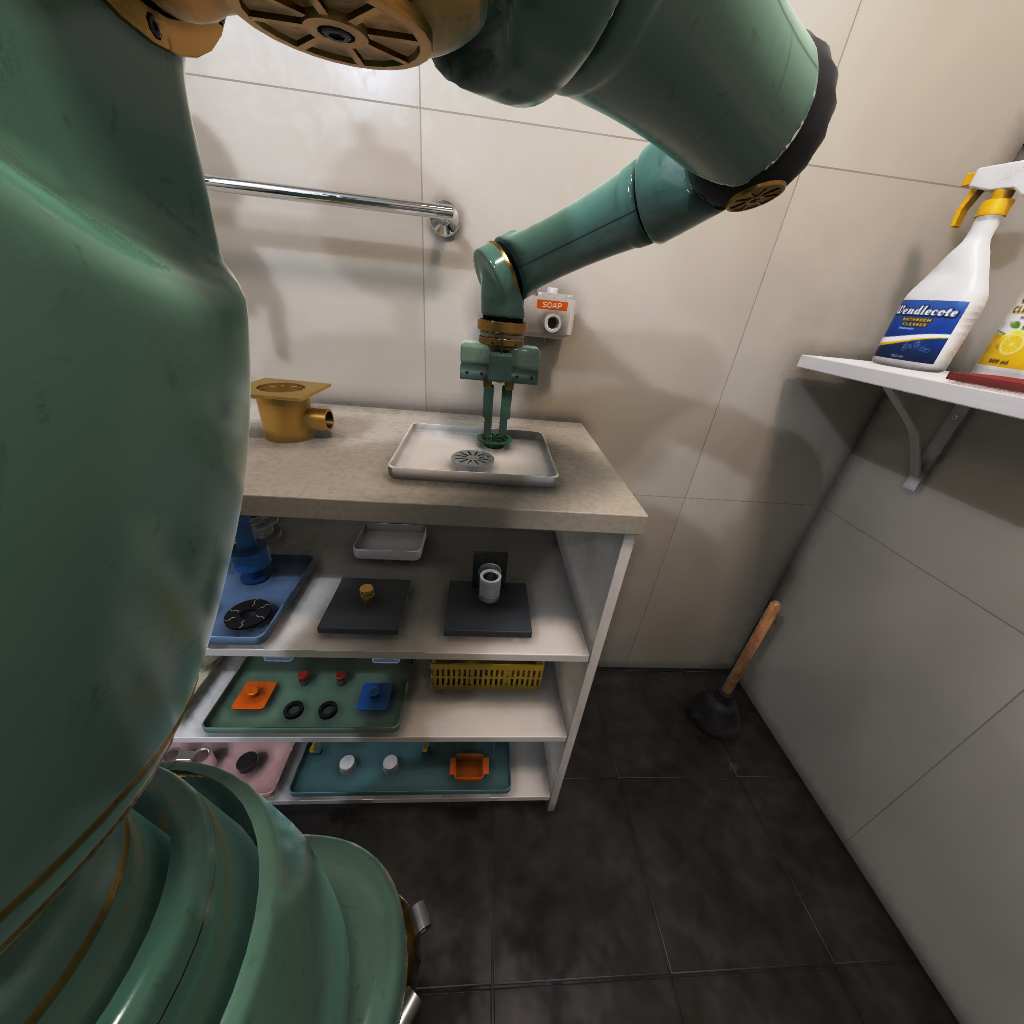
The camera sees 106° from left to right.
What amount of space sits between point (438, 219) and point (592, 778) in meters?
1.180

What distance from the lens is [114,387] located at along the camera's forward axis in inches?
4.00

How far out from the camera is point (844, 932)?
713mm

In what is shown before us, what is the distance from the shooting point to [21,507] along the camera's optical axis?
0.089m

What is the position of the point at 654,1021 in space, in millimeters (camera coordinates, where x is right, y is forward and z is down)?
(226, 604, 807)

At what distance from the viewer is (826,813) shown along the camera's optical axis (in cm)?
87.9

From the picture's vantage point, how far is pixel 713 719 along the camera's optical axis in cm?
101.2

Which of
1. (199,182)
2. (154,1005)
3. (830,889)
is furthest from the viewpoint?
(830,889)

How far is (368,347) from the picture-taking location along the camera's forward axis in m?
0.704

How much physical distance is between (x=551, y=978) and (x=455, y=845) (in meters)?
0.248

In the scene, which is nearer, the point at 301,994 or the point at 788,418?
the point at 301,994

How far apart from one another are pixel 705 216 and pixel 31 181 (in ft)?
1.330

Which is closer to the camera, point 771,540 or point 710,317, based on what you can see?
point 710,317

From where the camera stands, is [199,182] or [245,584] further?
[245,584]

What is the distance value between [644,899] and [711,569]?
71.0 centimetres

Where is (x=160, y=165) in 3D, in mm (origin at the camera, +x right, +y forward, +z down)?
(-115, 125, -113)

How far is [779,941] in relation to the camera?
695mm

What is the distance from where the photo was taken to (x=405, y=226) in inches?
24.36

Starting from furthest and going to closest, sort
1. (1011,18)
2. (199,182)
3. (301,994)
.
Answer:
(1011,18) → (301,994) → (199,182)

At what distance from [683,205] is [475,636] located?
57.2 centimetres

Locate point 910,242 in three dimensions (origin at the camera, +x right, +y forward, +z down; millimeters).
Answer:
(698, 667, -472)

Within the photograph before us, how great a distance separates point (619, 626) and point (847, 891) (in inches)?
25.86

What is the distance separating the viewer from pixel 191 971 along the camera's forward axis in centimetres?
25.2
